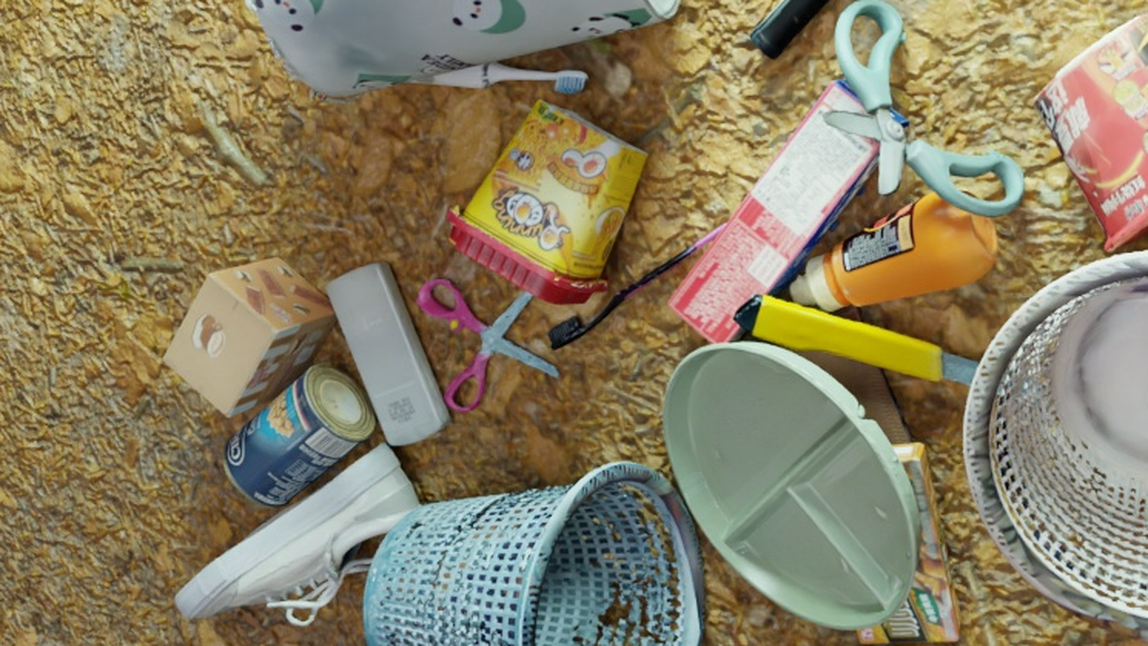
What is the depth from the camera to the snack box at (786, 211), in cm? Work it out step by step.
Edge pixels: (863, 108), (695, 331)
True size parallel to the image plane: about 19.8 cm
Size in the image = sqrt((863 - 695)^2 + (331 - 108)^2) = 279 px
Focal length: about 1410 px
Depth = focal length * true size / size in the image = 1410 * 19.8 / 279 = 100.1 cm
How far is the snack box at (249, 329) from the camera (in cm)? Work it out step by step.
Edge pixels: (297, 273), (199, 393)
True size parallel to the image plane: about 12.8 cm
Size in the image = sqrt((297 - 199)^2 + (393 - 273)^2) = 155 px
Depth = focal length * true size / size in the image = 1410 * 12.8 / 155 = 116.4 cm
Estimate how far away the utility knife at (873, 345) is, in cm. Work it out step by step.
Edge pixels: (737, 311), (976, 379)
True size parallel to the image plane: about 17.3 cm
Size in the image = sqrt((976 - 737)^2 + (379 - 311)^2) = 248 px
Depth = focal length * true size / size in the image = 1410 * 17.3 / 248 = 98.4 cm
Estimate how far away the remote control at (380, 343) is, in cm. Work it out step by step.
Edge pixels: (353, 269), (422, 440)
True size parallel to the image plane: about 15.2 cm
Size in the image = sqrt((422 - 353)^2 + (440 - 269)^2) = 184 px
Depth = focal length * true size / size in the image = 1410 * 15.2 / 184 = 116.5 cm
